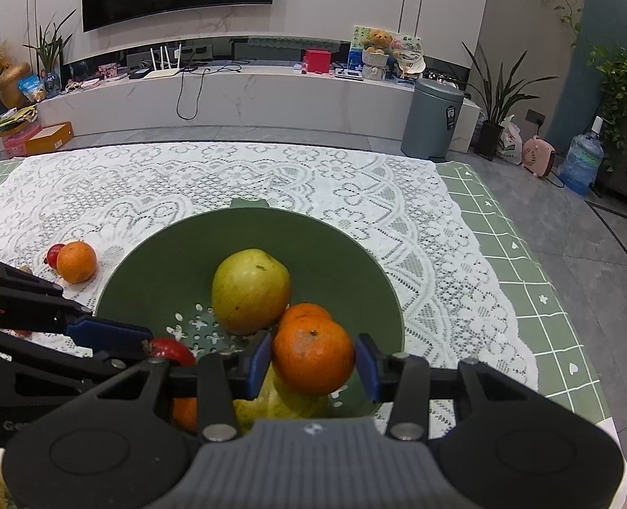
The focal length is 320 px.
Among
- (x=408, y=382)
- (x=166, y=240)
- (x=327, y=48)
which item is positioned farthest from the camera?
(x=327, y=48)

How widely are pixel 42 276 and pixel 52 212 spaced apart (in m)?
0.148

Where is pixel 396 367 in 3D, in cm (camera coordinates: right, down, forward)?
(2.8, 3.8, 10.2)

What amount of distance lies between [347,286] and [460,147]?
177.8 cm

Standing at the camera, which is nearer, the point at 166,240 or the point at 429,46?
the point at 166,240

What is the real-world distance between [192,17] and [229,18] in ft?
0.735

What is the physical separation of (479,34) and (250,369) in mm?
2149

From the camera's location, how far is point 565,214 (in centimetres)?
139.0

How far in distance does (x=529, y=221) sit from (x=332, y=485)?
5.297ft

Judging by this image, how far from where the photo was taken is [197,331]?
26.2 cm

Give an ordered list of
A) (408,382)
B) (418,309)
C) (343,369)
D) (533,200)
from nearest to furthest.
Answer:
(408,382)
(343,369)
(418,309)
(533,200)

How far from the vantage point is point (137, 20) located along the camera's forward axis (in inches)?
52.18

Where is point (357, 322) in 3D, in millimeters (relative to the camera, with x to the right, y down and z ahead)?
(34, 52, 241)

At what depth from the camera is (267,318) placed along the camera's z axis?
238 millimetres

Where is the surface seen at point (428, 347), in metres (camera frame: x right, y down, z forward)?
(0.104, 0.084, 0.268)

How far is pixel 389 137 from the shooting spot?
1.676 meters

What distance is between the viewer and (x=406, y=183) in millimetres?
483

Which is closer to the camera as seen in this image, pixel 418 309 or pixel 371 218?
pixel 418 309

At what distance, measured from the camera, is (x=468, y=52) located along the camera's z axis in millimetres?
1477

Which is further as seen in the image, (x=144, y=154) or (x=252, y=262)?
(x=144, y=154)

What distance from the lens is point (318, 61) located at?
59.36 inches

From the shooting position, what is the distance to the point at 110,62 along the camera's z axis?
1542 millimetres

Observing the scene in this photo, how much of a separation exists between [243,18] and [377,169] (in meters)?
1.586
